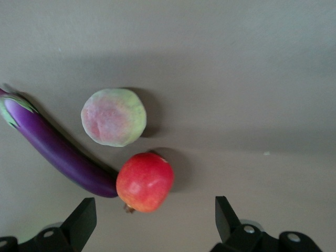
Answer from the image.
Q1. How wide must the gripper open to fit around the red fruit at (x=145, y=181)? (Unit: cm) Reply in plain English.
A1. The true width of the red fruit at (x=145, y=181) is 7.0 cm.

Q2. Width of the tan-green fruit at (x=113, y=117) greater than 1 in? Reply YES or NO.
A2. YES.

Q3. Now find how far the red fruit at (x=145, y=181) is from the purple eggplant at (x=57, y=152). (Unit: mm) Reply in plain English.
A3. distance from the purple eggplant at (x=57, y=152) to the red fruit at (x=145, y=181) is roughly 149 mm

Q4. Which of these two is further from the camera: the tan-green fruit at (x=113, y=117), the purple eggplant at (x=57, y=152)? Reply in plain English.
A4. Between the purple eggplant at (x=57, y=152) and the tan-green fruit at (x=113, y=117), the one that lies farther from the camera is the purple eggplant.

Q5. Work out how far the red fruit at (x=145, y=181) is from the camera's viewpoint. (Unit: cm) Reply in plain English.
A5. Looking through the camera, the red fruit at (x=145, y=181) is about 25.0 cm away.

